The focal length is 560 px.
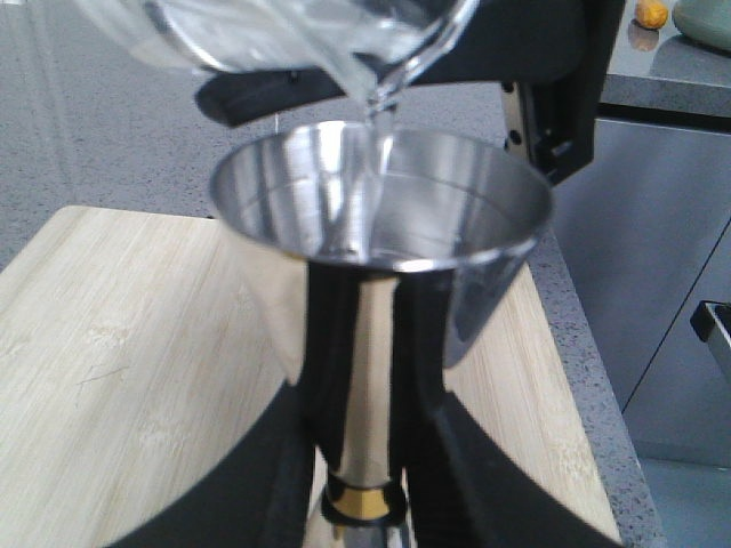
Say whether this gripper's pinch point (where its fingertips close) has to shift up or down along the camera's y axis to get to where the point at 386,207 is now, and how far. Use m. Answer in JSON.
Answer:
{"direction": "up", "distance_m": 0.041}

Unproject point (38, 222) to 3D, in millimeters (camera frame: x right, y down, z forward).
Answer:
(-204, -18, 353)

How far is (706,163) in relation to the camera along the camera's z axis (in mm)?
808

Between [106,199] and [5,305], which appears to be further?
[106,199]

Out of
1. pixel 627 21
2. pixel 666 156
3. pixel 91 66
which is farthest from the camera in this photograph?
pixel 627 21

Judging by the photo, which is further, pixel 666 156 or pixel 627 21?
pixel 627 21

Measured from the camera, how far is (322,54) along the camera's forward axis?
0.330 feet

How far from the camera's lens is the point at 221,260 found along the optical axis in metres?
0.310

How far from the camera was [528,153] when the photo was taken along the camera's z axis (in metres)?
0.154

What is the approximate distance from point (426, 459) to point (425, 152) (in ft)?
0.172

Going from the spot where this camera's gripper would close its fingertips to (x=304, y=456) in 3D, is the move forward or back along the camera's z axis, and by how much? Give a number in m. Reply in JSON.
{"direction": "back", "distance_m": 0.023}

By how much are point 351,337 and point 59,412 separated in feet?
0.660

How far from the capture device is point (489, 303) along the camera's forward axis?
7.6 centimetres

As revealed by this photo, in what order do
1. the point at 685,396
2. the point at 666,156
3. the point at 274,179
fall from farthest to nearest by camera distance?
the point at 685,396 → the point at 666,156 → the point at 274,179

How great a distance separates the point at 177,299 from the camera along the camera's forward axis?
282mm

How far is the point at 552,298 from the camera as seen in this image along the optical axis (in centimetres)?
33.8

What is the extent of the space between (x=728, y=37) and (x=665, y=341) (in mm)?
520

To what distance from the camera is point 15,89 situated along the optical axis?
1.671 ft

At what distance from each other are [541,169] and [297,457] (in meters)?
0.104

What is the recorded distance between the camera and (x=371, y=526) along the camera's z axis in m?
0.103

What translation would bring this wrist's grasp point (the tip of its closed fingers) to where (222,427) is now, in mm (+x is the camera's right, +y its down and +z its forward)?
(-57, 37, 109)

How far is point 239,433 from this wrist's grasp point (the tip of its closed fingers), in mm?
124

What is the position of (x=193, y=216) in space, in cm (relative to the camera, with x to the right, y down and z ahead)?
(-11.4, -2.3, 37.4)

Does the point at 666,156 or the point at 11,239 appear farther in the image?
the point at 666,156

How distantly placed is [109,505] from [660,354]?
1073 millimetres

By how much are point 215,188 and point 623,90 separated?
30.53 inches

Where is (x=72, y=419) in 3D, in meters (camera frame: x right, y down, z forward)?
(-0.114, 0.066, 0.222)
